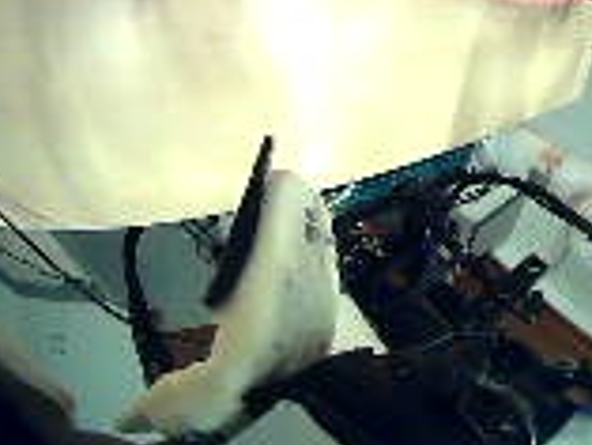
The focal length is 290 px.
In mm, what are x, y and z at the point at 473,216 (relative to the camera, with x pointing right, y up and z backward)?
(754, -37, -1176)

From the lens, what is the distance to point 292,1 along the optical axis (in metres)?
0.18

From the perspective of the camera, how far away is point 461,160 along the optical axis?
0.51 m

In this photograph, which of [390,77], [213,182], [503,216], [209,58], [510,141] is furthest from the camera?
[503,216]

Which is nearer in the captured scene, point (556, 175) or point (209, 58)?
point (209, 58)

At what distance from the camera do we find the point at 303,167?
1.058 ft

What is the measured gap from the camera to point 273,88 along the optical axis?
0.24 meters

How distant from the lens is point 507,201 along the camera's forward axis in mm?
1161

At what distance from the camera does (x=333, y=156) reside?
32.2 centimetres

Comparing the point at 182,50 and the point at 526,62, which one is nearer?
the point at 182,50

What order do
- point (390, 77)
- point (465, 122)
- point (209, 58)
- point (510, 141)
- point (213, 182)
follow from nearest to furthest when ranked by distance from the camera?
point (209, 58) → point (390, 77) → point (213, 182) → point (465, 122) → point (510, 141)

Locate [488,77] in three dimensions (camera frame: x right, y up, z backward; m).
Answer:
(0.268, 0.182, -0.307)

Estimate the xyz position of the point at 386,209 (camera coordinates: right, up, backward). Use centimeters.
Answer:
(15.5, 1.8, -51.1)

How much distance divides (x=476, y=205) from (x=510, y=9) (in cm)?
112.5

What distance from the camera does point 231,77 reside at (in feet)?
0.74

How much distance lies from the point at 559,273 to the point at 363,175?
1.66 metres

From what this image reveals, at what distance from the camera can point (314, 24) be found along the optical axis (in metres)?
0.20

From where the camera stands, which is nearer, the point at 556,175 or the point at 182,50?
the point at 182,50

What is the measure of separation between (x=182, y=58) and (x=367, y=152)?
0.741 ft

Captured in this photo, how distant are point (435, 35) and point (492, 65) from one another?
0.443ft

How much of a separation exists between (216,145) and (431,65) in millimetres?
248

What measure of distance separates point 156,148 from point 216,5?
5.45 inches

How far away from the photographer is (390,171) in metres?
0.45
